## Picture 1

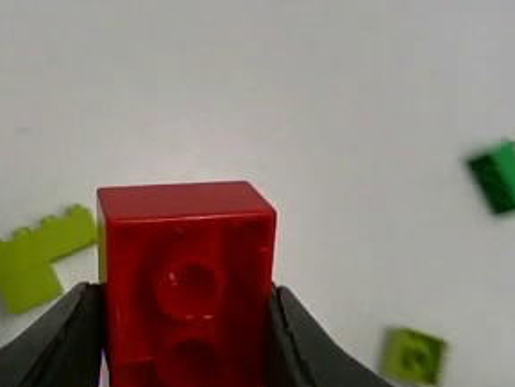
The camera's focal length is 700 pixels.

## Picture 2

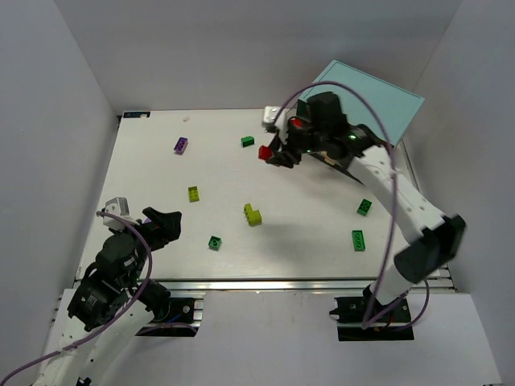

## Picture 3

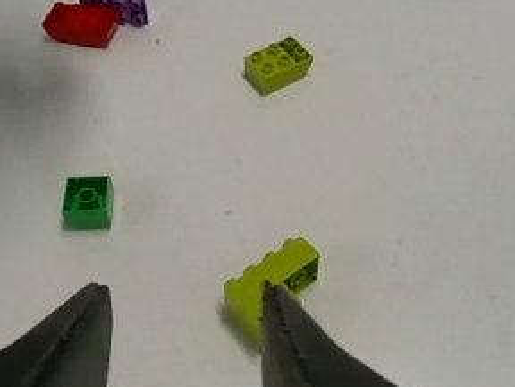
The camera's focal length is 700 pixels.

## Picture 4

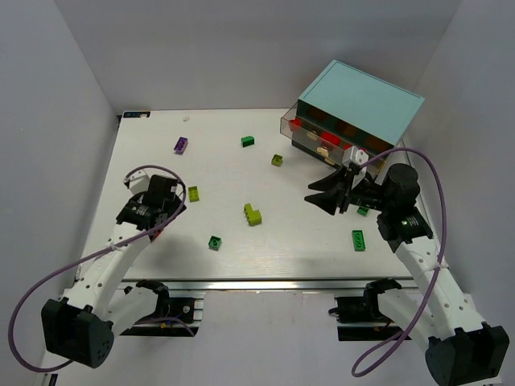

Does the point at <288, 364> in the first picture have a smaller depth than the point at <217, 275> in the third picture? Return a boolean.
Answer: True
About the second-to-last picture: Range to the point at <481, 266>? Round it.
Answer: 48 cm.
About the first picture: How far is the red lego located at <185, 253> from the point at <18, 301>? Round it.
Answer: 28 cm.
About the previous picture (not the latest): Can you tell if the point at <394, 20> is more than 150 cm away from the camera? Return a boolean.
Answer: False
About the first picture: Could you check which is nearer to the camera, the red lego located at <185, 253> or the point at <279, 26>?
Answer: The red lego located at <185, 253>.
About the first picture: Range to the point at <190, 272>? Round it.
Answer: 13 cm.
